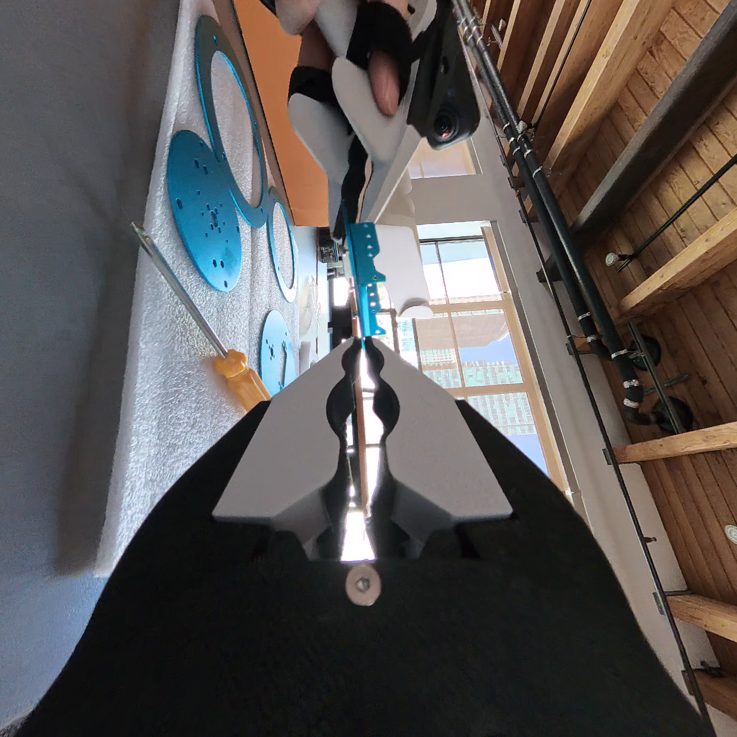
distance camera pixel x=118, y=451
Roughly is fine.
10 cm
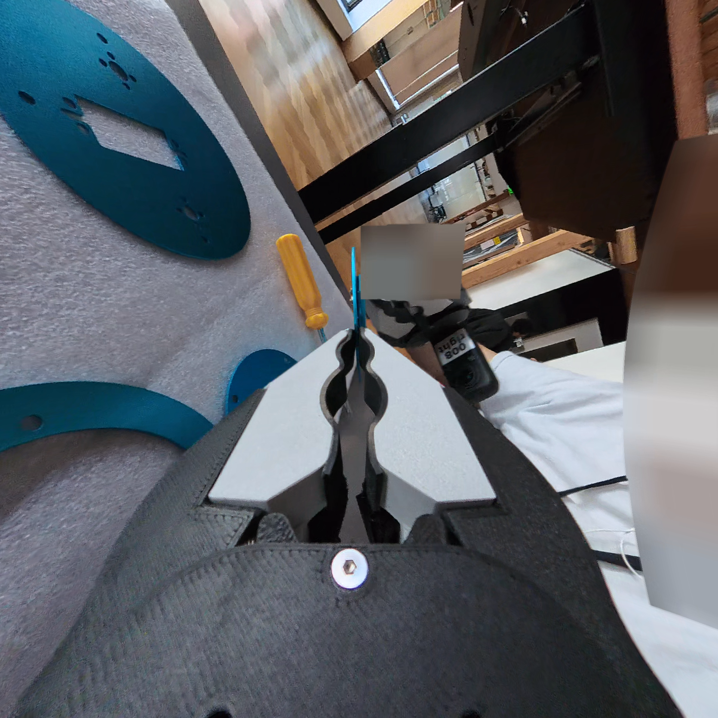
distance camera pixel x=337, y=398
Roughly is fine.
10 cm
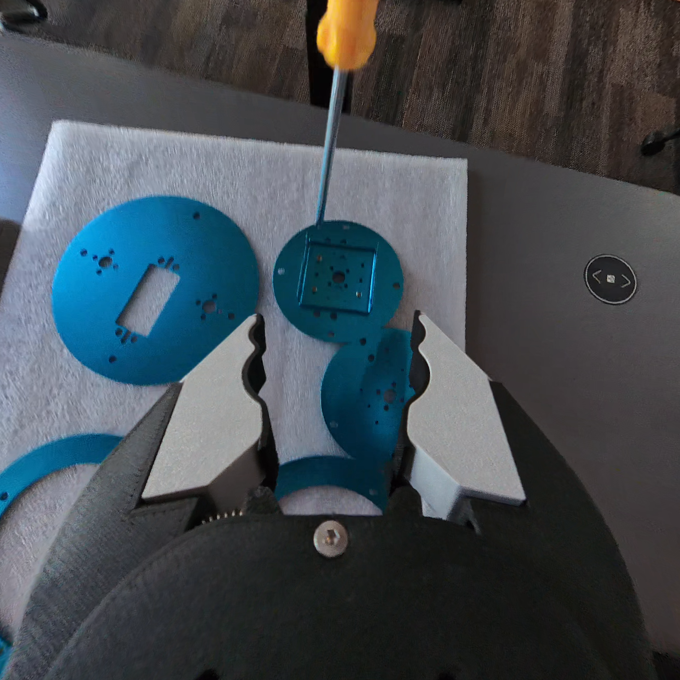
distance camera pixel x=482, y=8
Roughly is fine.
114 cm
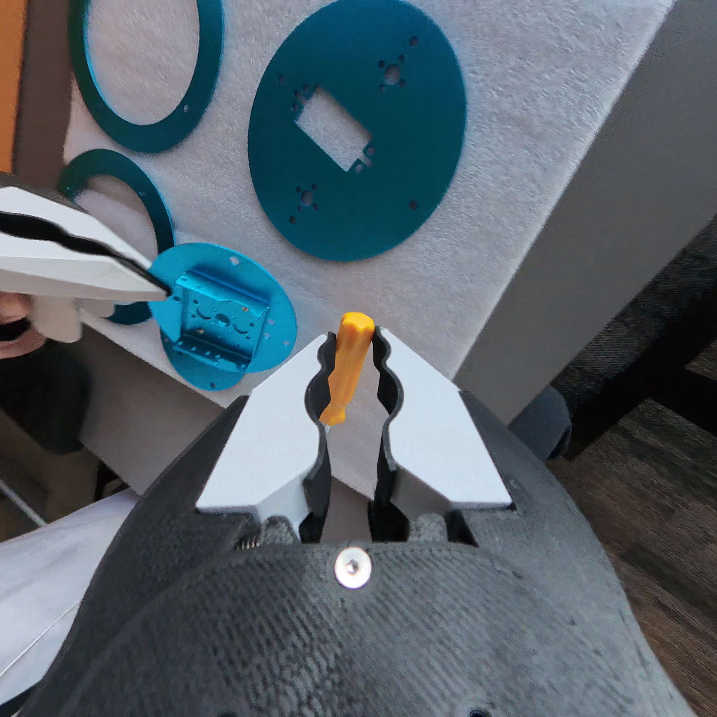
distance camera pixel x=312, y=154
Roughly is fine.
17 cm
